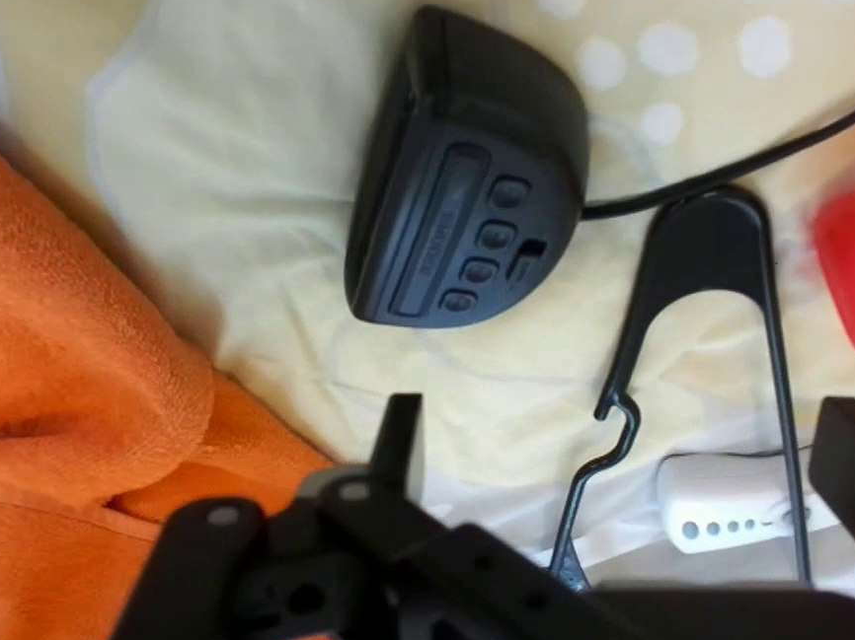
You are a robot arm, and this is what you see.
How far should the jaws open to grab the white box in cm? 6.1
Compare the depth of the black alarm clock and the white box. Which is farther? white box
